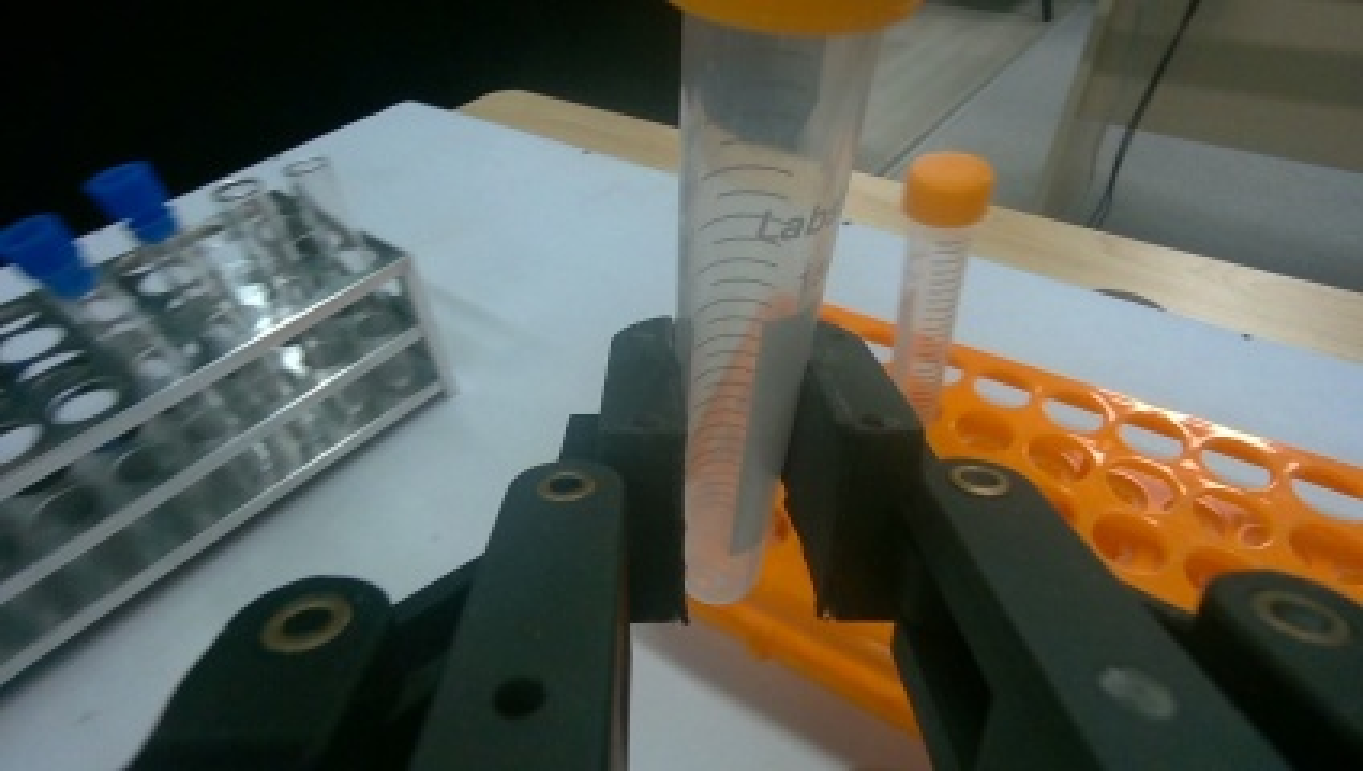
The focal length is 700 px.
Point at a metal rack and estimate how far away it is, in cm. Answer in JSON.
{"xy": [139, 473], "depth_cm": 23.1}
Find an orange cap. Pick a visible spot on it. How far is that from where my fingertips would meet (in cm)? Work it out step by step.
Where the fingertips would meet: pixel (735, 425), depth ≈ 11.2 cm
Orange cap: pixel (949, 184), depth ≈ 17.1 cm
Forward = object depth − fingertip depth = 17.1 − 11.2 = 5.9 cm
Right of the fingertips ≈ 5.7 cm
Down from the fingertips ≈ -5.6 cm
Total distance = √(forward² + right² + down²) = √(5.9² + 5.7² + (-5.6)²) = 9.9 cm
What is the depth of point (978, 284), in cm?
35.8
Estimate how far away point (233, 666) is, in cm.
5.1
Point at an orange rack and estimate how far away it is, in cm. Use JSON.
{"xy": [1194, 502], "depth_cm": 19.7}
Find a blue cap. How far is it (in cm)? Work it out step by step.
Position in the image: (126, 187)
Opposite edges: (115, 221), (156, 180)
Apparent span = √((156 − 115)² + (221 − 180)²) = 58 px
Actual span ≈ 1.6 cm
Distance = focal length × actual span ÷ apparent span = 700 × 1.6 ÷ 58 = 19.3 cm
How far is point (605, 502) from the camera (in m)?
0.068
